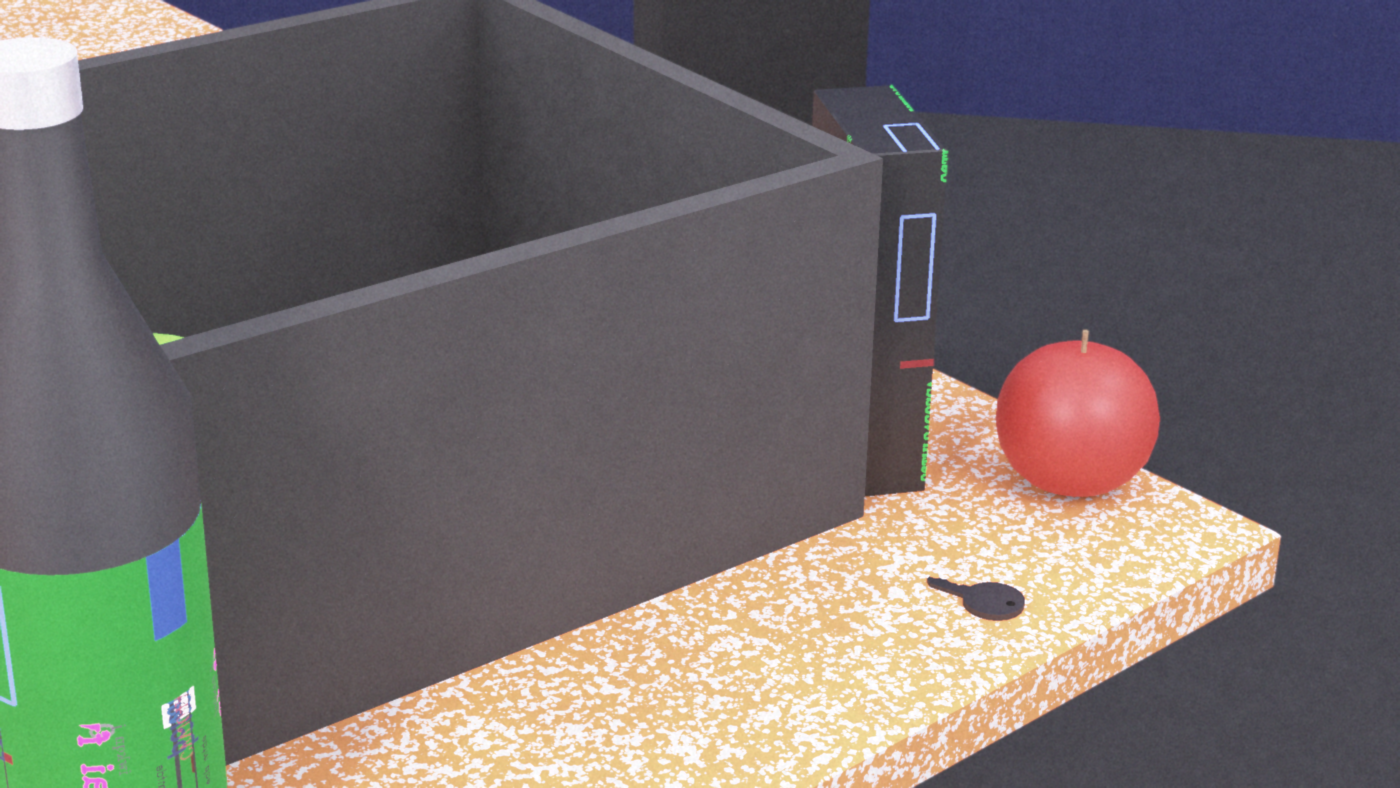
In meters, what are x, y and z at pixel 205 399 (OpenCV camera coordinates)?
(-0.170, 0.002, 0.814)

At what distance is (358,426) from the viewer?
33.82 inches

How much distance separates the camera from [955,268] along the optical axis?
3.141 metres

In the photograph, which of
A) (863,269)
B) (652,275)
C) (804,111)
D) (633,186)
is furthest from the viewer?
(804,111)

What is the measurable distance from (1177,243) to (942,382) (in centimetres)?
213.3

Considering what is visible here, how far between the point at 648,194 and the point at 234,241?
204mm

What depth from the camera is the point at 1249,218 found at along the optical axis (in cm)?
330.9

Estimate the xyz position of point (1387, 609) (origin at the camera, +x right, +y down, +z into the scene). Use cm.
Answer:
(69.7, 21.8, 240.5)

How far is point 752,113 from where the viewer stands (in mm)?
1018

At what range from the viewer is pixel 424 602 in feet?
2.987

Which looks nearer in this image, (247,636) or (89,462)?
(89,462)

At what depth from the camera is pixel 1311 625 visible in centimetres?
237.6

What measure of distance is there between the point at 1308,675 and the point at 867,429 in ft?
4.560

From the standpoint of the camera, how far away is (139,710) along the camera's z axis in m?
0.744

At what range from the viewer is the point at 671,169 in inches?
42.34

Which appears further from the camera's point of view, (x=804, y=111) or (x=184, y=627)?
(x=804, y=111)

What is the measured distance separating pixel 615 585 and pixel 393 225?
0.978 ft
